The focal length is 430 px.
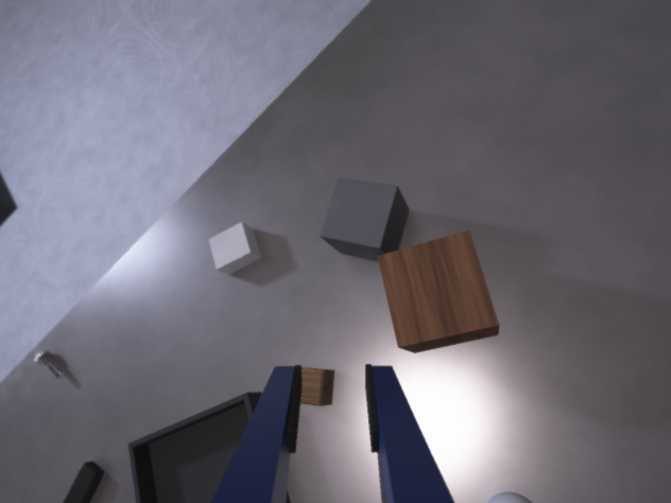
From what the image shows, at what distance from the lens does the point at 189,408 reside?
291mm

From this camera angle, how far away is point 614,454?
0.207 meters

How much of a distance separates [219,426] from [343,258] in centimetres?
13.5

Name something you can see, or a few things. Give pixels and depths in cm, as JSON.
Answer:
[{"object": "plug", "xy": [84, 484], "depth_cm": 29.2}, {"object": "bolt", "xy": [47, 361], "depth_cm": 33.6}, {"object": "cube", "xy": [316, 386], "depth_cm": 24.5}, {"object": "block", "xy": [364, 219], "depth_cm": 24.4}]

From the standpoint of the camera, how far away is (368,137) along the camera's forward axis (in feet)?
0.991

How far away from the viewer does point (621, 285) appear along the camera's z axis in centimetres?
22.5

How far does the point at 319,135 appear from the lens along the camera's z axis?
1.040 feet

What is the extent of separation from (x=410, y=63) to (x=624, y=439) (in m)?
0.262

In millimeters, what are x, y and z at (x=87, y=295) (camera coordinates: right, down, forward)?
(-204, 36, 351)

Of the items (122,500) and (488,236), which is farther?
(122,500)

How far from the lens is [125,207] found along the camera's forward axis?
51.89 inches

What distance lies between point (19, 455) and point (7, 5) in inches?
93.59

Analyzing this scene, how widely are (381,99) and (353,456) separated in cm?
23.7

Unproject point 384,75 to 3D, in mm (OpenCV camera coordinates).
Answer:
(36, -128, 312)

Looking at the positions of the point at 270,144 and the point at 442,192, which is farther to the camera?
the point at 270,144

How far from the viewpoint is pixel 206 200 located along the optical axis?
336mm

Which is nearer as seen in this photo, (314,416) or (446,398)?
(446,398)

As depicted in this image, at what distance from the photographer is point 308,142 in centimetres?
31.9
